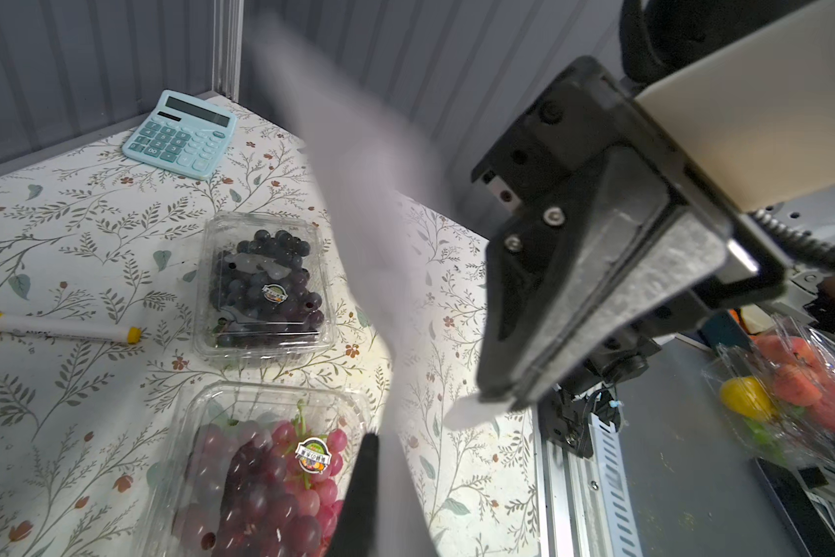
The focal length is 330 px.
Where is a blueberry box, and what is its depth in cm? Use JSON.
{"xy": [264, 308], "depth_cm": 32.7}
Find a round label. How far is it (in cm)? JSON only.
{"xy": [314, 455], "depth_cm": 23.4}
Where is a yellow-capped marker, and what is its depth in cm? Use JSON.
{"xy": [57, 327], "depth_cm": 29.8}
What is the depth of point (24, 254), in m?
0.342
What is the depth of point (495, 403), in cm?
8.8
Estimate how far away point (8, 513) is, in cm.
22.7
